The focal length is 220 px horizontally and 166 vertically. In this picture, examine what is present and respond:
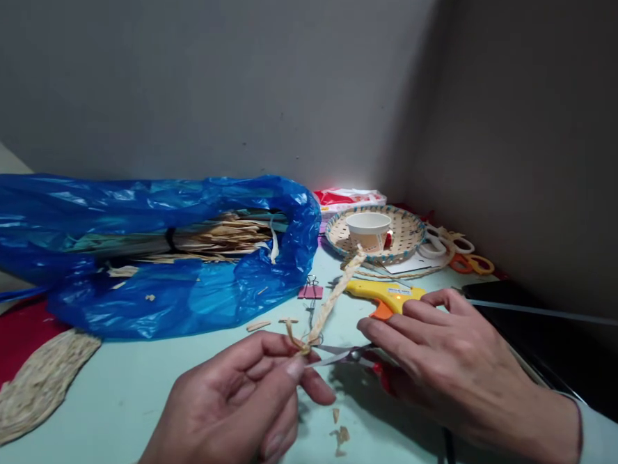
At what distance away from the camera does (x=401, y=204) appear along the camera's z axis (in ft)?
1.810

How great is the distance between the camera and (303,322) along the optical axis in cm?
25.6

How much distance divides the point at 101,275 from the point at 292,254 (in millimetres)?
301

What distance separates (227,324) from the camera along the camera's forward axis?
0.829 feet

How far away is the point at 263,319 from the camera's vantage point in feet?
0.865

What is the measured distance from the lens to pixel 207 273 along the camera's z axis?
0.361 meters

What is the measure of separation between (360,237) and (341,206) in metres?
0.152

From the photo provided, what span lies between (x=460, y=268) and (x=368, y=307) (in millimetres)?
172

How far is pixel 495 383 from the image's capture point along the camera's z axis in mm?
110

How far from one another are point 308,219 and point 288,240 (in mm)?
50

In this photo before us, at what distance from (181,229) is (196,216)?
0.058 m

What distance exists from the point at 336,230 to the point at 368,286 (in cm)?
18.7

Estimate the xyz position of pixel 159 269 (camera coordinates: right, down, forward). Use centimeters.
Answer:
(-23.2, 7.8, 35.8)

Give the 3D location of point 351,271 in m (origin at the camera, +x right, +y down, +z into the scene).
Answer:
(0.038, 0.047, 0.189)

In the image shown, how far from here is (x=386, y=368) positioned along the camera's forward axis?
0.477 feet

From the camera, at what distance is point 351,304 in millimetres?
277

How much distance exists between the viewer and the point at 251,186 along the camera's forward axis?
362 millimetres

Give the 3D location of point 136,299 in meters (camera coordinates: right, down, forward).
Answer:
(-0.221, 0.117, 0.295)
